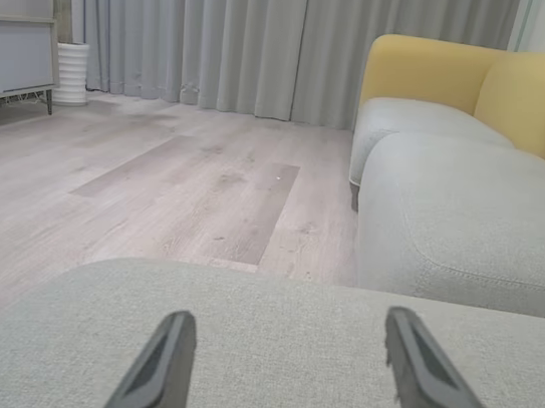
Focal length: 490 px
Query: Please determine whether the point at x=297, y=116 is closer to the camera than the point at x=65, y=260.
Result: no
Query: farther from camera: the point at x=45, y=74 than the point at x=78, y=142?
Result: yes
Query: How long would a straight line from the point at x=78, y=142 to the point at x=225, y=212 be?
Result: ~103 centimetres
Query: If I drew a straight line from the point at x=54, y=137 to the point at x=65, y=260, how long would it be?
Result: ~138 centimetres
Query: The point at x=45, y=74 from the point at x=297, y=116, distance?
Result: ~178 centimetres
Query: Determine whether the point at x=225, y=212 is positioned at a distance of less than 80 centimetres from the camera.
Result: no
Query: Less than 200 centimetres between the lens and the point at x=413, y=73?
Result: no
